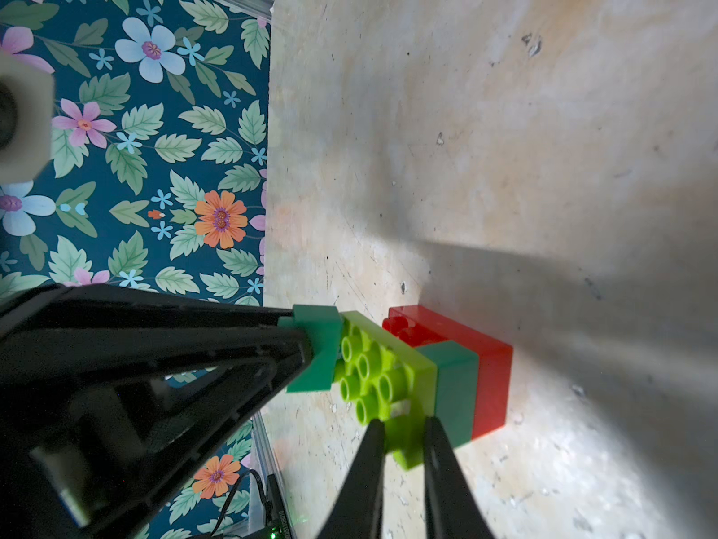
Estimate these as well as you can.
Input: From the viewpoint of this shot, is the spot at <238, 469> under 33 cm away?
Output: no
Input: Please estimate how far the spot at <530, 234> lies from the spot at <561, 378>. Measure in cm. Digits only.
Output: 4.5
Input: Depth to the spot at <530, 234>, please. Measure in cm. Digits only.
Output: 9.6
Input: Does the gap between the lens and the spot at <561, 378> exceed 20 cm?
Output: no
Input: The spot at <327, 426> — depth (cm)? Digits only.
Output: 27.7
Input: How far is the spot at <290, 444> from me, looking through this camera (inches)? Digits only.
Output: 15.5
